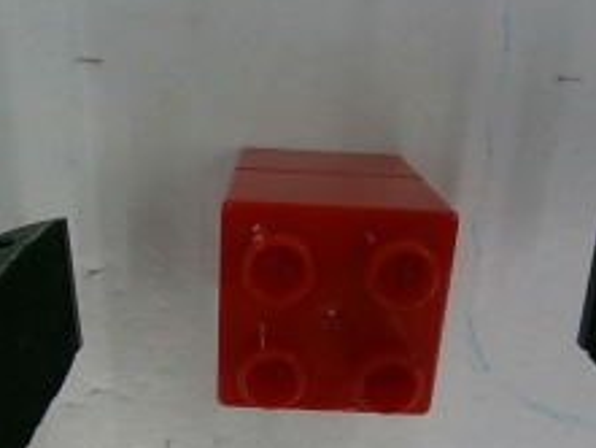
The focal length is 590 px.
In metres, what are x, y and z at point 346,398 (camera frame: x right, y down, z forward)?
(0.008, 0.030, 0.101)

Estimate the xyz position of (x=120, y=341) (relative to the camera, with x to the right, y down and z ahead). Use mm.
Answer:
(-42, 28, 137)

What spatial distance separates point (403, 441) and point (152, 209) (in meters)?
0.084

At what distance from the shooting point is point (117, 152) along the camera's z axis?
123 mm

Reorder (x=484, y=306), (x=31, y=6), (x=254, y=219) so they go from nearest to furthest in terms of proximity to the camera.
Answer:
(x=254, y=219) → (x=31, y=6) → (x=484, y=306)

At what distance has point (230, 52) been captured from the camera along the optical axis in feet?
0.385

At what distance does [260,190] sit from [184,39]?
4.0cm

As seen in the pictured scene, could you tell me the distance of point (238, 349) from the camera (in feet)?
0.322

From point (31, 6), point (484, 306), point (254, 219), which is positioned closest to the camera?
point (254, 219)

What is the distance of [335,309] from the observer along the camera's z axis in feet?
0.318

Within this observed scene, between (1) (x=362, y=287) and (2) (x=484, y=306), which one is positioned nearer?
(1) (x=362, y=287)

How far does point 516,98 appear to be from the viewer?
12.2 cm

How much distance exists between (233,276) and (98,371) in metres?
0.064

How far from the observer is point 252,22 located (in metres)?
0.116

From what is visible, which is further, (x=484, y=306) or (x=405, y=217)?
(x=484, y=306)

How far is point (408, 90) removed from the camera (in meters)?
0.121

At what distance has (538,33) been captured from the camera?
0.388 feet

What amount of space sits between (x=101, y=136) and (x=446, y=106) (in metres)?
0.072

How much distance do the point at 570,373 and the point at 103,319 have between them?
11.1 centimetres

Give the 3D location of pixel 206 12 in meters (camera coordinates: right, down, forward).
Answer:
(-0.018, -0.042, 0.115)

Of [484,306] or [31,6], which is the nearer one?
[31,6]

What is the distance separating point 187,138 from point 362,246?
1.92 inches

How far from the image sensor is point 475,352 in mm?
140
